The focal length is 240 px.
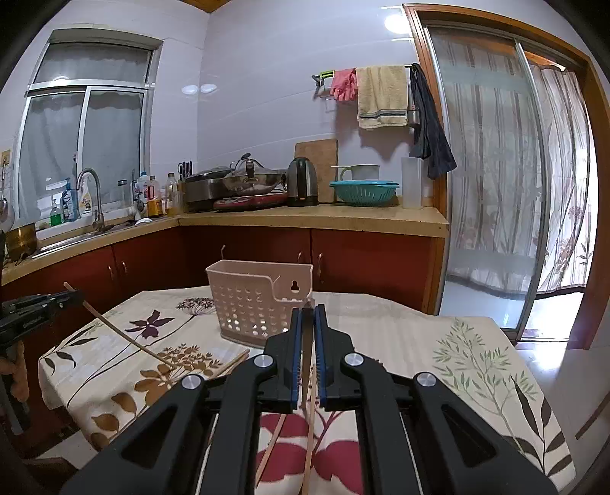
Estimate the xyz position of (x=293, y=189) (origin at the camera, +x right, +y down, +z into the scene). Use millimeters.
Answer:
(-62, -305, 1034)

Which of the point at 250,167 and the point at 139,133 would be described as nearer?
the point at 250,167

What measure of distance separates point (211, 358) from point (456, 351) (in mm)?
445

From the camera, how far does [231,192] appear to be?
42.78 inches

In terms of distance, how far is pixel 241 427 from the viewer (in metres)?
0.04

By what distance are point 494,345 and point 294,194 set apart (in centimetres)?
94.8

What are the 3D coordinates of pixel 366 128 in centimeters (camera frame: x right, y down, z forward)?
(29.0, -62.9, 99.8)

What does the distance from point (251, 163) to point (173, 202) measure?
67.5cm

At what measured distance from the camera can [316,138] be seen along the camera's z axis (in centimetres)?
119.1

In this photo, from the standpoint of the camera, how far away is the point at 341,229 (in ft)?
2.16

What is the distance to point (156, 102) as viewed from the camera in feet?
3.93

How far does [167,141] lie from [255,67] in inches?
33.28

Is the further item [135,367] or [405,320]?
[405,320]

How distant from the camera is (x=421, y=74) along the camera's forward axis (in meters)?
0.75

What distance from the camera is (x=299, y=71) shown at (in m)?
1.10

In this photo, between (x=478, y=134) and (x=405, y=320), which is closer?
(x=405, y=320)

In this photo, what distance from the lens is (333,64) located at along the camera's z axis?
1.00 metres

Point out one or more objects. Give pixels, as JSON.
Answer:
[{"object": "sliding glass door", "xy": [495, 182]}]
